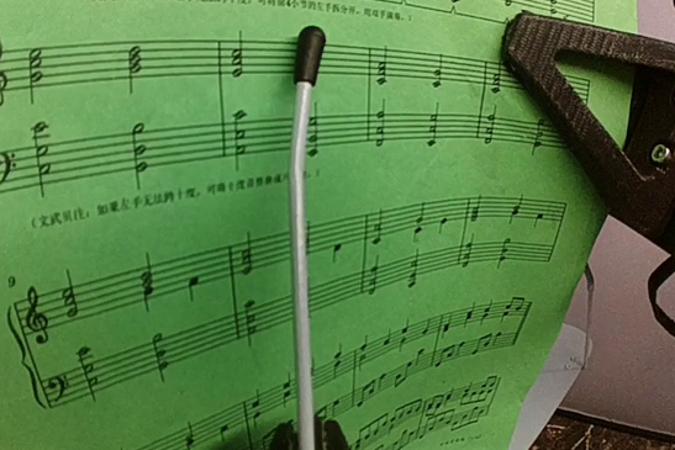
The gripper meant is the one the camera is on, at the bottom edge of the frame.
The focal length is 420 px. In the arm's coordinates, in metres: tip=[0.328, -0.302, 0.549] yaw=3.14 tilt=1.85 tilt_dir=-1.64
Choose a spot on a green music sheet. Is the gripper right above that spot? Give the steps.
Green music sheet: pixel (105, 63)
Spot straight below the gripper: (309, 437)
Error right in the image ≈ -0.019 m
Error up in the image ≈ -0.012 m, after correcting for the viewing angle (in raw pixels, the point is above the landing spot)
Image right, in the arm's axes = (cos(yaw), sin(yaw)) = (cos(3.14), sin(3.14)) = (-1.000, 0.002)
Image up, in the arm's axes = (-sin(yaw), cos(yaw)) = (-0.002, -1.000)
Move = error right × image right + error up × image up = -0.019 × (-1.000, 0.002) + (-0.012) × (-0.002, -1.000) = (0.019, 0.012) m
Target = tip + move = (0.328, -0.302) + (0.019, 0.012) = (0.347, -0.290) m
Length of the move = √(0.019² + 0.012²) = 0.022 m
Lined up (within 0.02 m)? 0.022 ≥ 0.02, so no
